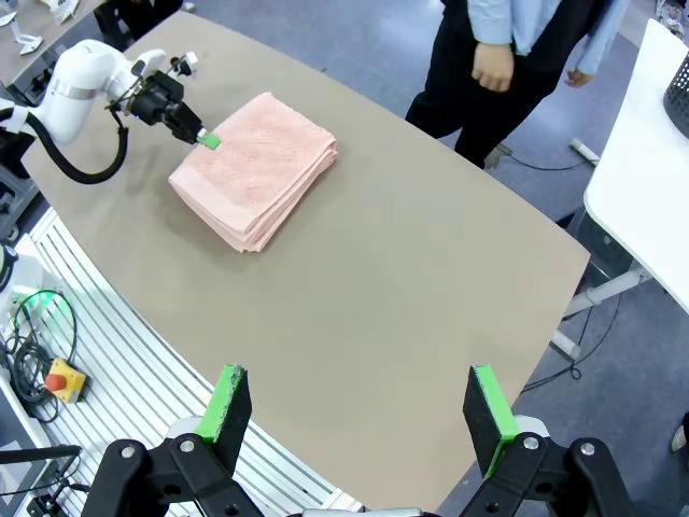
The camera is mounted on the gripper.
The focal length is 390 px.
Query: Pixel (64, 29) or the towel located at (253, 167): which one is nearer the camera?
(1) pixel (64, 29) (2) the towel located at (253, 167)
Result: (2)
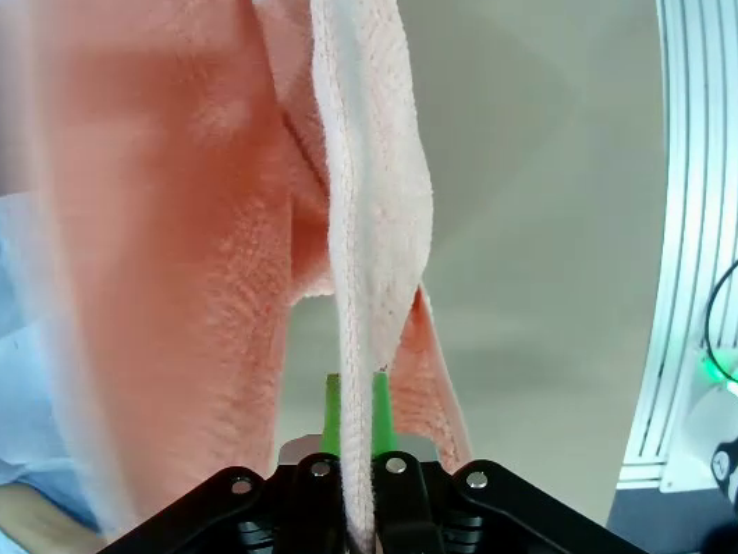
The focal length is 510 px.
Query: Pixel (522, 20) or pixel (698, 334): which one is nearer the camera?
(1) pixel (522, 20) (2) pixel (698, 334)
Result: (1)
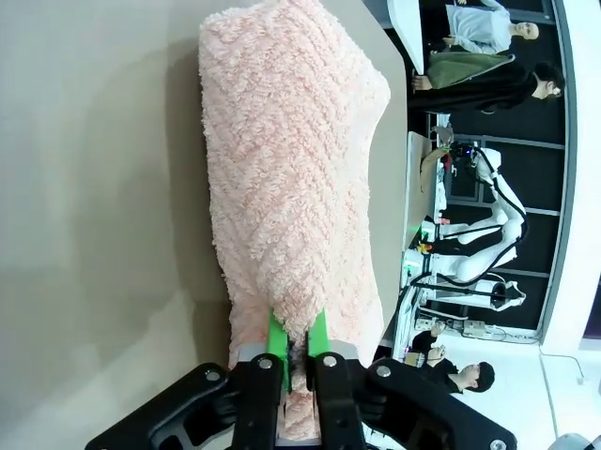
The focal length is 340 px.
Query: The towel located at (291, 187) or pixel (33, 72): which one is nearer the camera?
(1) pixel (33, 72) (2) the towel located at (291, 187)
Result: (1)
